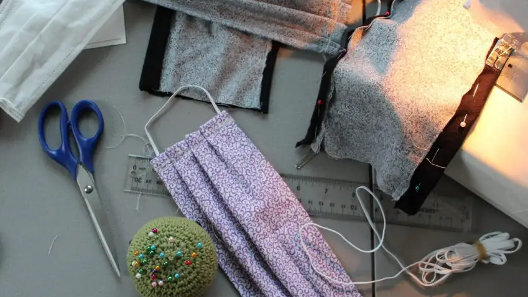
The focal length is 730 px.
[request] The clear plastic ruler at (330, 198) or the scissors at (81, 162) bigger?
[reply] clear plastic ruler
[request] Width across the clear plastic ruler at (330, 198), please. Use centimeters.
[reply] 3.2
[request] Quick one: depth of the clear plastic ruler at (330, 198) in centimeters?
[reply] 66.0
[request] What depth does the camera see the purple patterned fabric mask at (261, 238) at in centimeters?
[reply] 63.3
